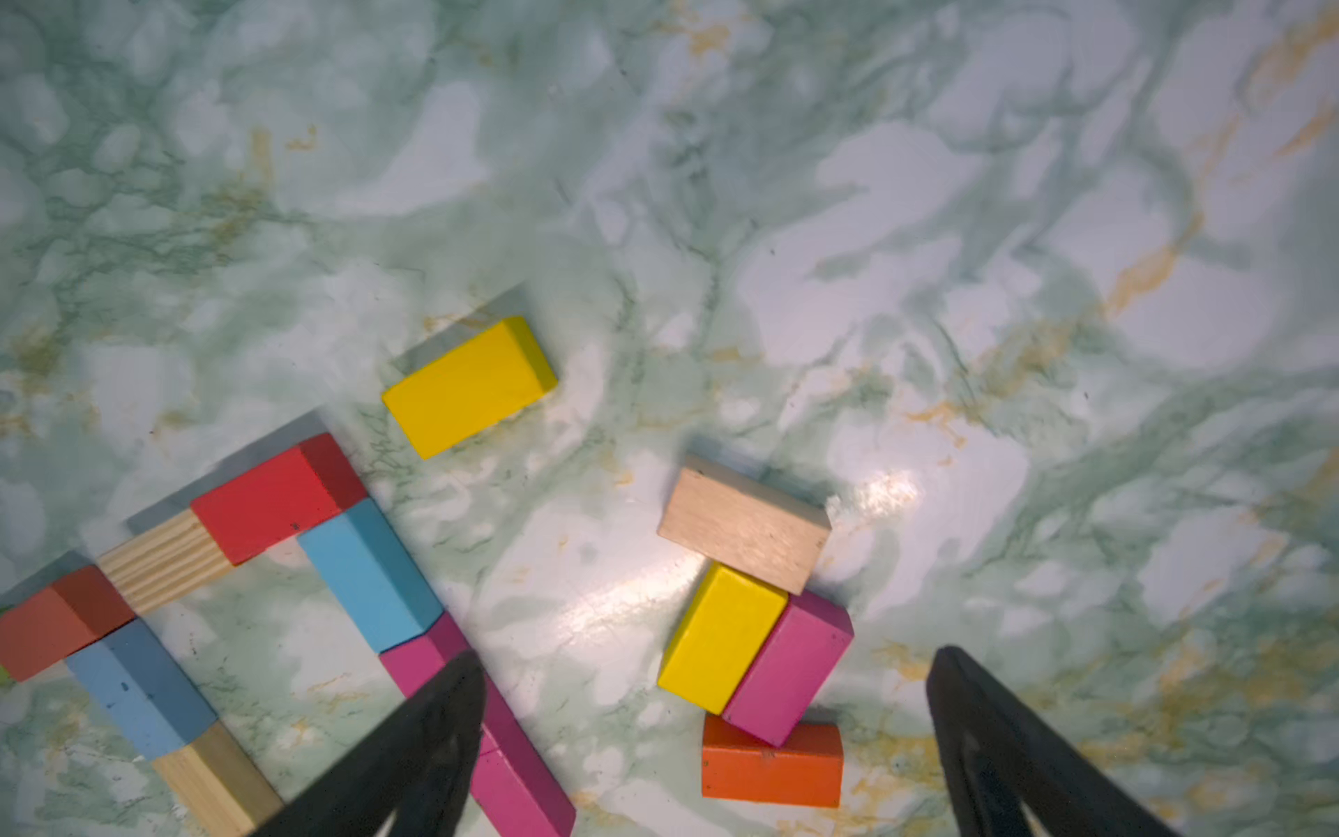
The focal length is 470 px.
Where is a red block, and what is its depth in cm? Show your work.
Position in the image: (304, 486)
Endpoints: (211, 534), (349, 463)
Apparent size = √((349 - 211)² + (534 - 463)²) = 155 px
True size ≈ 6.4 cm
Distance from the camera = focal length · true size / apparent size = 470 · 6.4 / 155 = 19.4 cm
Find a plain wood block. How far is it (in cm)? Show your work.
Position in the image: (732, 518)
Endpoints: (673, 493), (818, 556)
Apparent size = √((818 - 673)² + (556 - 493)²) = 158 px
True size ≈ 5.9 cm
Distance from the camera = focal length · true size / apparent size = 470 · 5.9 / 158 = 17.6 cm
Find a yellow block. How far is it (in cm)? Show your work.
Position in the image: (495, 376)
Endpoints: (403, 429), (539, 348)
Apparent size = √((539 - 403)² + (429 - 348)²) = 158 px
True size ≈ 6.0 cm
Distance from the camera = focal length · true size / apparent size = 470 · 6.0 / 158 = 17.8 cm
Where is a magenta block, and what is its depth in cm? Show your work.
Position in the image: (811, 637)
Endpoints: (753, 734), (830, 602)
Apparent size = √((830 - 753)² + (734 - 602)²) = 153 px
True size ≈ 6.3 cm
Distance from the camera = focal length · true size / apparent size = 470 · 6.3 / 153 = 19.4 cm
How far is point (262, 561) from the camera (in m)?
0.214
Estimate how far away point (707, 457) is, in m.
0.185
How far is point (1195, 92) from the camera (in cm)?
14.6
